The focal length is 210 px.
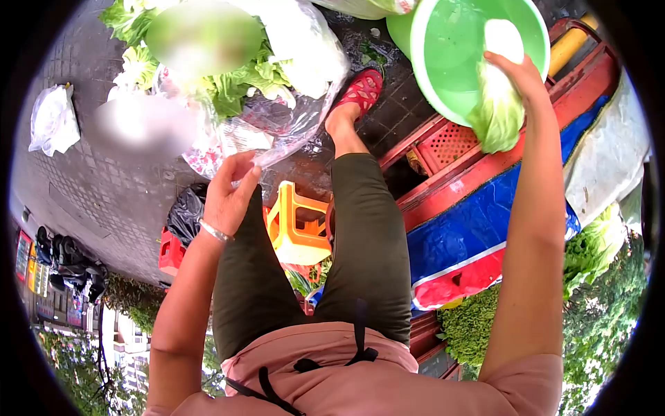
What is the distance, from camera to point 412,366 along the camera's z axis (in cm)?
29.5

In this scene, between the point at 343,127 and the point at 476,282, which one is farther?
the point at 343,127

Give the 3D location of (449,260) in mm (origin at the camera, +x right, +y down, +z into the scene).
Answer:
(303, 132, 487)

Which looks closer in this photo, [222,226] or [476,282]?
[222,226]

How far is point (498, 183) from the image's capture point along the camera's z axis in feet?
1.279

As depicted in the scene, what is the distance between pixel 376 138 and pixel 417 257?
1.561 feet

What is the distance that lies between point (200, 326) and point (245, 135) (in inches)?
20.05

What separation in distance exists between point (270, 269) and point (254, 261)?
0.133 feet

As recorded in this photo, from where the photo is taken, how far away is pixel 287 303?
0.390 metres

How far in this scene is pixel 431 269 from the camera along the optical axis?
509 mm

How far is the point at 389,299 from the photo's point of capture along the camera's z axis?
1.128 feet

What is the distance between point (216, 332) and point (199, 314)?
0.159 meters

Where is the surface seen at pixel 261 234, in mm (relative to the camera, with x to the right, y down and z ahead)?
(-169, 56, 476)

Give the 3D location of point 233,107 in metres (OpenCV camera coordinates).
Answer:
(-0.285, -0.292, 0.505)

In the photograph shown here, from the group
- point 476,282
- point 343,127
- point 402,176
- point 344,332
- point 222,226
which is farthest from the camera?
point 402,176

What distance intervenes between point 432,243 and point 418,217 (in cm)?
9.5

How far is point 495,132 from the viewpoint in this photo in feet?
0.892

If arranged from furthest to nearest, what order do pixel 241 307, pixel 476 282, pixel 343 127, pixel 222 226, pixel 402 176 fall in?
pixel 402 176, pixel 343 127, pixel 476 282, pixel 241 307, pixel 222 226

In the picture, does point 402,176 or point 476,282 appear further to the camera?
point 402,176

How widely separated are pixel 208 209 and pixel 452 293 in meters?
0.561

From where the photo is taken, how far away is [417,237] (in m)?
0.562

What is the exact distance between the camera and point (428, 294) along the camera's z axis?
1.674ft

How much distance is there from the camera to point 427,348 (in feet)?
2.776
